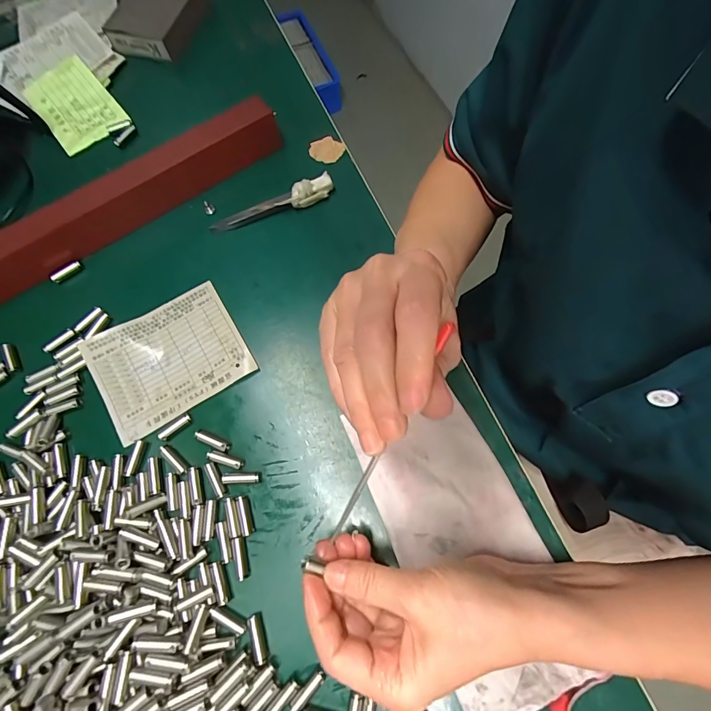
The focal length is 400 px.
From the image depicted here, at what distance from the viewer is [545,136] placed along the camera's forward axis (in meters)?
0.193

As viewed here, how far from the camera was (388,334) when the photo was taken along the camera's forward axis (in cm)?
15.8

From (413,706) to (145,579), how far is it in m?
0.171

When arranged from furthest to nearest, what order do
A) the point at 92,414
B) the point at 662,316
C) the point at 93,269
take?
the point at 93,269, the point at 92,414, the point at 662,316

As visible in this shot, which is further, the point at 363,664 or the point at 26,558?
the point at 26,558

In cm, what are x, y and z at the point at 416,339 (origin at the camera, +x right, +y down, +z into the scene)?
(2.3, -0.6, 15.0)

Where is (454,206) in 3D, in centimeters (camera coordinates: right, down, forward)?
(7.5, -11.3, 30.0)

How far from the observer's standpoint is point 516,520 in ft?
0.815

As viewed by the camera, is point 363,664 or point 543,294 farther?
point 543,294

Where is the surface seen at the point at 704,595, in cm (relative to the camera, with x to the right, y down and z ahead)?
(18.6, 12.8, 21.1)

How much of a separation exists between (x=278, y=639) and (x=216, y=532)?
75 millimetres

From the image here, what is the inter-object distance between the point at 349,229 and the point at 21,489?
1.003ft

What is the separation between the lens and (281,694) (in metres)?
0.229

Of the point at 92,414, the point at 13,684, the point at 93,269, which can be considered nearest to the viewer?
the point at 13,684

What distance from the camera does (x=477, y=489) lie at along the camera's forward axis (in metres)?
0.258

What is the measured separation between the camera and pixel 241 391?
11.54 inches

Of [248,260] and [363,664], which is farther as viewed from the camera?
[248,260]

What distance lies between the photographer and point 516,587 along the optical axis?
0.196 metres

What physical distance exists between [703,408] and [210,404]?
0.279 m

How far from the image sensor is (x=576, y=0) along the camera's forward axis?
0.172 m

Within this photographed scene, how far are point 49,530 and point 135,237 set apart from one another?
0.232m

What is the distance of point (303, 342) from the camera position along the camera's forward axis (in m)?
0.303

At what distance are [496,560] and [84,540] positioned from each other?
0.253 m
